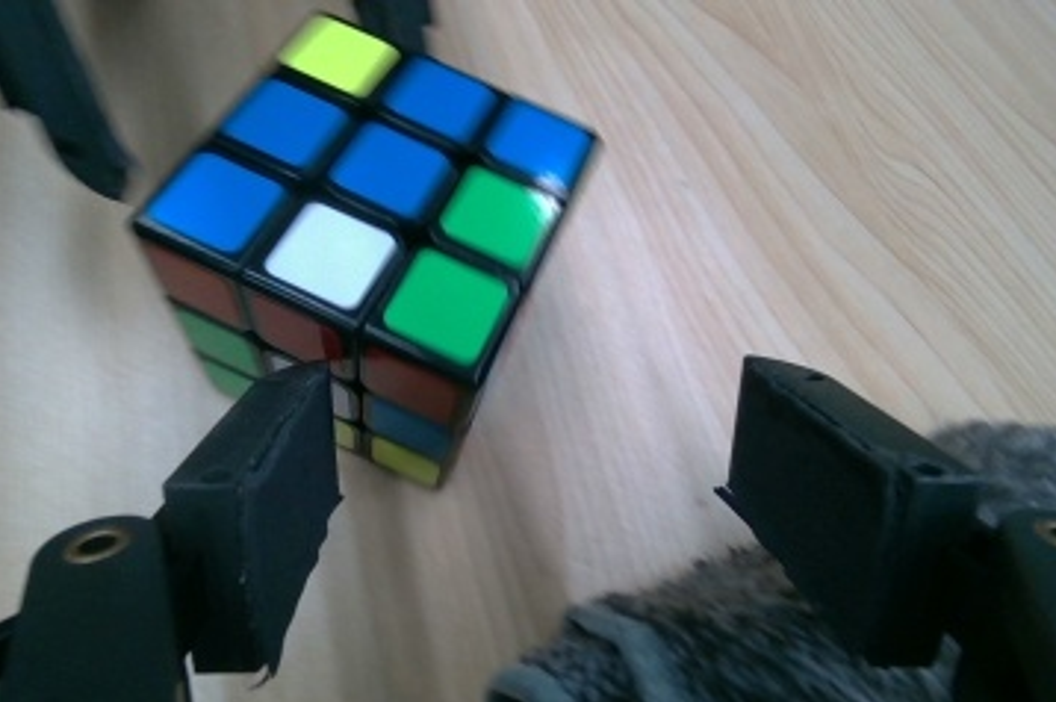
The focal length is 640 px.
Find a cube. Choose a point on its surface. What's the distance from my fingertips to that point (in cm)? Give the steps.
Where the fingertips would meet: at (530, 391), depth ≈ 11.2 cm
Cube: at (358, 222), depth ≈ 9.6 cm
Forward = object depth - fingertip depth = 9.6 - 11.2 = -1.6 cm
Right of the fingertips ≈ -2.7 cm
Down from the fingertips ≈ -2.6 cm
Total distance = √(forward² + right² + down²) = √((-1.6)² + (-2.7)² + (-2.6)²) = 4.1 cm
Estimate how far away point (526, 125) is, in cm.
10.9
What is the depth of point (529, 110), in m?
0.110
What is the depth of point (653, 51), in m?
0.213
